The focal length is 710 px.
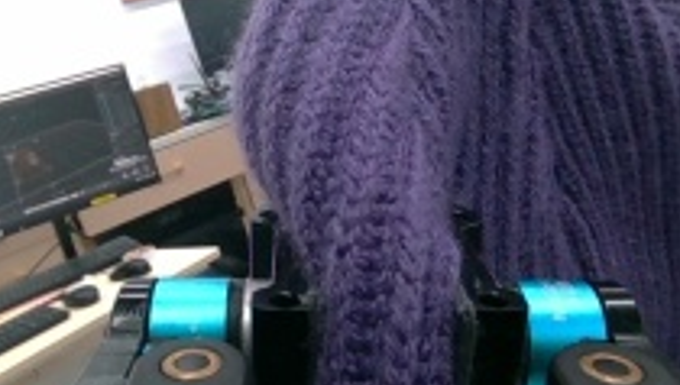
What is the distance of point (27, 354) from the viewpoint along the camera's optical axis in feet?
4.142

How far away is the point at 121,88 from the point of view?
1832 millimetres

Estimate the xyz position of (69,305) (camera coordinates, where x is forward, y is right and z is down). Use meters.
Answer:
(1.478, -0.587, 0.246)

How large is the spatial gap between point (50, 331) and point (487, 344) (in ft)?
4.655

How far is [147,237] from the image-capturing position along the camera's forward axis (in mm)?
2603

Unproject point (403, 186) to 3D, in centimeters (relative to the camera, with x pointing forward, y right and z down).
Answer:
(8.8, 0.8, -0.1)

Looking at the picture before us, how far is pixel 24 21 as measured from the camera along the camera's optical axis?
2.855 m

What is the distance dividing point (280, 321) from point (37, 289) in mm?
1729

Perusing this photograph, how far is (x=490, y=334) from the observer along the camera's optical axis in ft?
0.276

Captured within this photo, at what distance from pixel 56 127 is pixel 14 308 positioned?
45.9 cm

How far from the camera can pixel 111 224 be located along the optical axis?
7.925 ft

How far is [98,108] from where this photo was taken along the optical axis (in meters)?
1.791

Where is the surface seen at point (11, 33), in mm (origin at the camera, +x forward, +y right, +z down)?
(2822, -1348, -650)

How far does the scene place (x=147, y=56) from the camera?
3206 millimetres

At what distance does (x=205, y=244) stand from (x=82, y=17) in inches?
45.53

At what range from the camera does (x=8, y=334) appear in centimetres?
136.2
